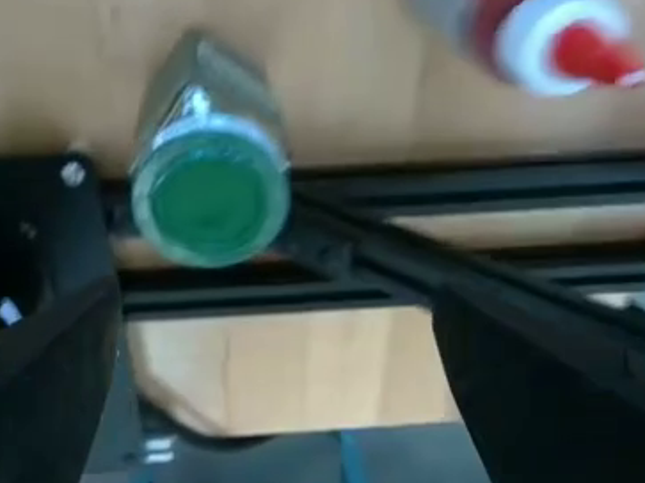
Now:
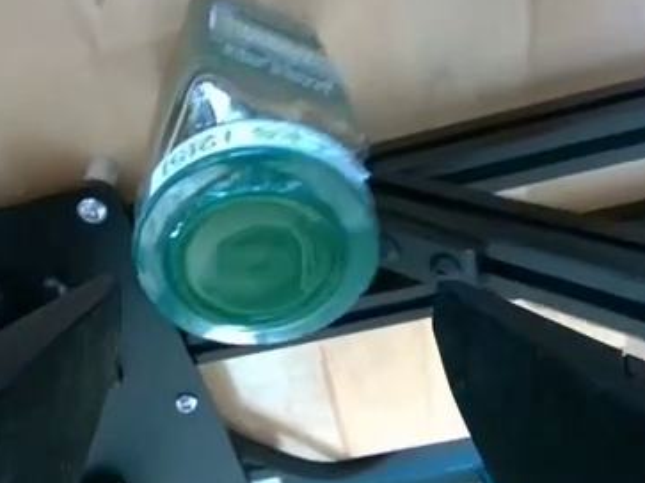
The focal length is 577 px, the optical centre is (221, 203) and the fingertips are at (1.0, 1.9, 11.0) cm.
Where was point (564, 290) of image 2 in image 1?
[419, 288]
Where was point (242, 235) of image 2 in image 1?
[204, 191]
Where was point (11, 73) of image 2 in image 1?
[30, 56]
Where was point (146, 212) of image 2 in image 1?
[144, 163]
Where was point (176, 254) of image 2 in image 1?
[160, 195]
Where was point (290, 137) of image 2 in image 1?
[245, 134]
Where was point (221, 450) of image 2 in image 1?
[128, 410]
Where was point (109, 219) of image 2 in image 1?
[85, 183]
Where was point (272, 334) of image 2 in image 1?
[210, 259]
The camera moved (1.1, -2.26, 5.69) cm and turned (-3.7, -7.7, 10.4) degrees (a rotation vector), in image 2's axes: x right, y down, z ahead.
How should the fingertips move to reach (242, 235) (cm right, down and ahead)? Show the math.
In image 1: (204, 191)
Lens distortion: small
Corrected for the turn = (204, 191) rotated by (3.7, 7.7, -10.4) degrees = (276, 150)
Disparity in y = 150 − 235 = -85 px
Pixels from centre = 150 − 203 = -53 px
Depth = (focal length × move down − pixels from centre × move ahead) / disparity = (577 × (-2.26) − (-53) × 5.69) / (-85) = (-1304.02 − (-301.57)) / (-85) = -1002.45 / (-85) = 11.8 cm
Right of the camera = (x − centre x) × depth / focal length = (242 − 221) × 11.8 / 577 = 0.4 cm
Down from the camera = (y − centre y) × depth / focal length = (235 − 203) × 11.8 / 577 = 0.7 cm
From the fingertips = (right, down, depth) − fingertips = (0.4, 0.7, 11.8) − (1.0, 1.9, 11.0) = (-0.6, -1.2, 0.8) cm
Is that point where the fingertips would close? maybe
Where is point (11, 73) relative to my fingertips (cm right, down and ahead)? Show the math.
In image 1: (30, 56)
Lens distortion: small
Corrected for the turn = (30, 56) rotated by (3.7, 7.7, -10.4) degrees = (84, 52)
Disparity in x = 84 − 11 = 73 px
Pixels from centre = 84 − 221 = -137 px
Depth = (focal length × move right − pixels from centre × move ahead) / disparity = (577 × 1.1 − (-137) × 5.69) / 73 = (634.7 − (-779.53)) / 73 = 1414.23 / 73 = 19.4 cm
Right of the camera = (x − centre x) × depth / focal length = (11 − 221) × 19.4 / 577 = -7.1 cm
Down from the camera = (y − centre y) × depth / focal length = (73 − 203) × 19.4 / 577 = -4.4 cm
From the fingertips = (right, down, depth) − fingertips = (-7.1, -4.4, 19.4) − (1.0, 1.9, 11.0) = (-8.1, -6.3, 8.4) cm
Is that point where the fingertips would close? no
